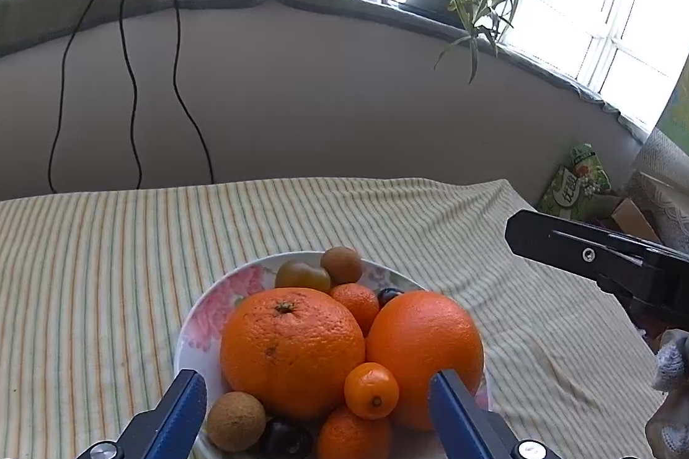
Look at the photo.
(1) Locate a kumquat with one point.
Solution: column 371, row 390
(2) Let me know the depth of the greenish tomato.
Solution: Around 0.224 meters.
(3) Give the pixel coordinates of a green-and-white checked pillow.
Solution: Not visible.
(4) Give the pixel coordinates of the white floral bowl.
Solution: column 226, row 297
